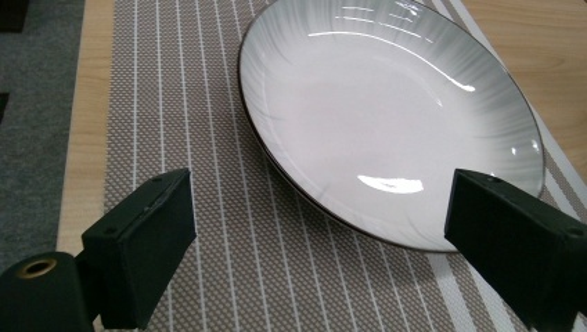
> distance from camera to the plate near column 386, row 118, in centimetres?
19.5cm
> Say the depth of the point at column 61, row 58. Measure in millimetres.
926mm
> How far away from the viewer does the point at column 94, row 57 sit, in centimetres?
16.8cm
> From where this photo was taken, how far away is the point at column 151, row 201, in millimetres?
74mm
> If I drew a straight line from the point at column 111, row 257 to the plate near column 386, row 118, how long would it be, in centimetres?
17.3cm
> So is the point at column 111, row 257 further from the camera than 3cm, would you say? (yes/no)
yes
